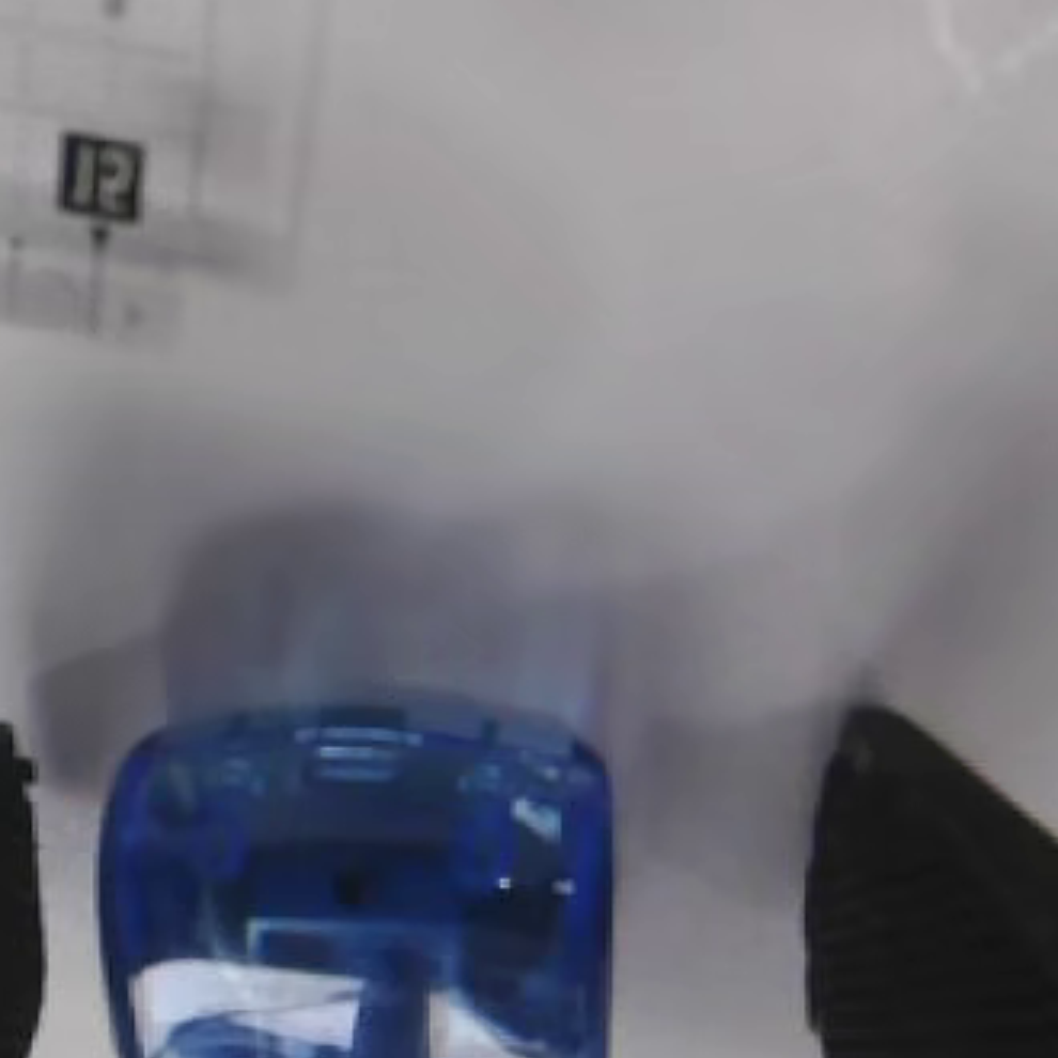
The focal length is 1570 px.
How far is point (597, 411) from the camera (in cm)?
11.0
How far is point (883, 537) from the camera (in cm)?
11.2
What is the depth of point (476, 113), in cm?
10.2
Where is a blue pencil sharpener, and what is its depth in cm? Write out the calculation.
Pixel: (354, 896)
Edges: (107, 974), (607, 974)
Size in the image = 607 − 107 = 500 px
True size ≈ 3.6 cm
Depth = focal length × true size ÷ size in the image = 1570 × 3.6 ÷ 500 = 11.3 cm
